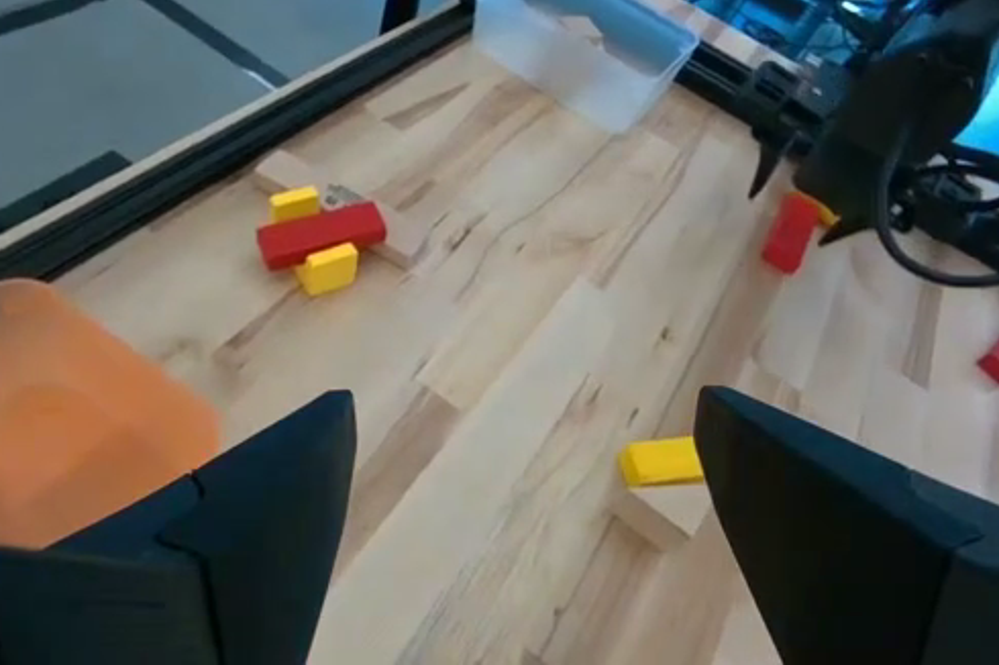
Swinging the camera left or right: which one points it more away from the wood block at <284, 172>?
right
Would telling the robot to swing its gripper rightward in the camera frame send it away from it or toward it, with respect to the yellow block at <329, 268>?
away from it
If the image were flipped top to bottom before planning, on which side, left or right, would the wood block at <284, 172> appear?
left
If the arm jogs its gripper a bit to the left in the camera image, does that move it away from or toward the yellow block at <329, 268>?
toward
